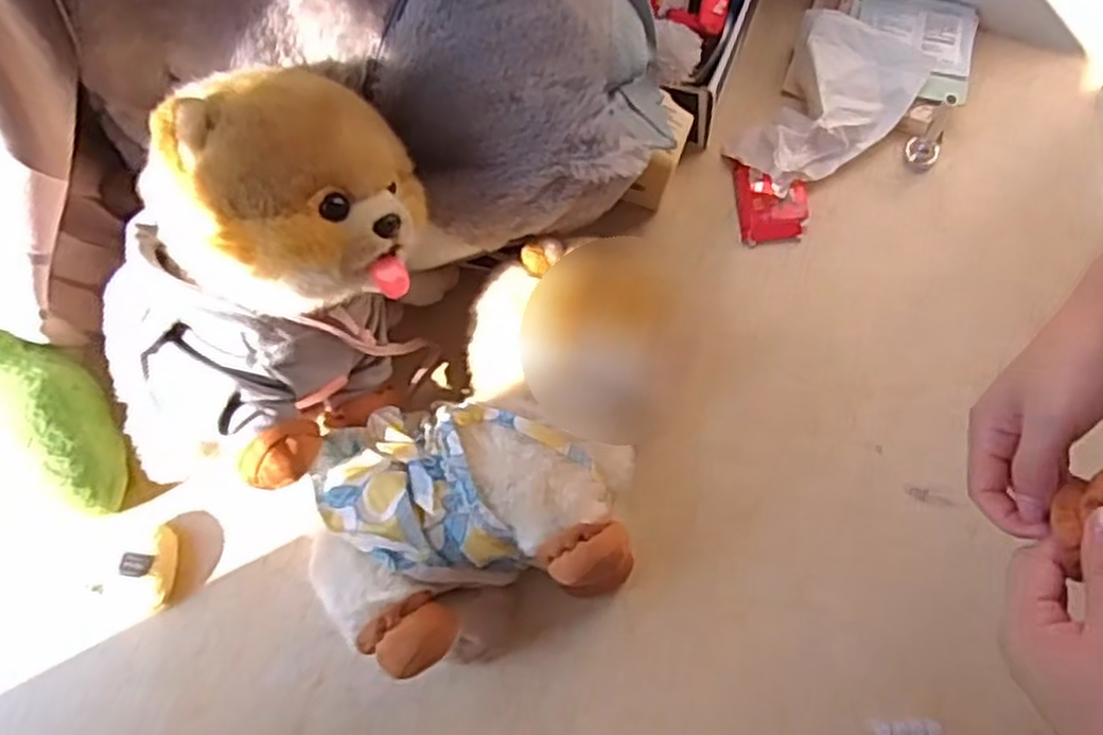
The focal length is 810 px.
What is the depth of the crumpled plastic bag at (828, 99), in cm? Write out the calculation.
Opposite edges: (877, 28), (785, 190)
True size: about 15.3 cm
Size in the image = sqrt((877 - 785)^2 + (190 - 28)^2) = 186 px
Depth = focal length * true size / size in the image = 810 * 15.3 / 186 = 66.6 cm
